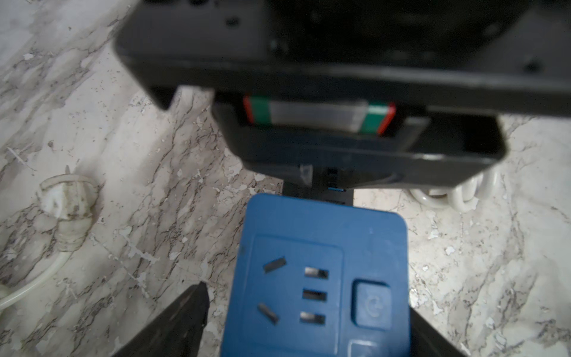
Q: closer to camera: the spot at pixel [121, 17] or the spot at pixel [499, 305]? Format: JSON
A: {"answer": "spot at pixel [499, 305]"}
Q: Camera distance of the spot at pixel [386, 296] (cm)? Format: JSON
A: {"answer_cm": 6.2}
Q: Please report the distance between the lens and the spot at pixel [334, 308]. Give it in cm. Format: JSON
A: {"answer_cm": 6.2}
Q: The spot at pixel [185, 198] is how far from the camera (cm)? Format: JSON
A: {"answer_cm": 17.5}
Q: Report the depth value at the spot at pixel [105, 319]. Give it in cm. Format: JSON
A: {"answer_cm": 15.6}
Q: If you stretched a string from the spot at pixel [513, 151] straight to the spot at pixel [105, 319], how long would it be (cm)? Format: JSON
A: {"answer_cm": 35.5}
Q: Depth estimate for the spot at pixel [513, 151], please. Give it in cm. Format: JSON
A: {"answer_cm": 16.8}
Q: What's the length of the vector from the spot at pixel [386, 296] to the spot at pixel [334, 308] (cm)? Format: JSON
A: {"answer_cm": 1.7}
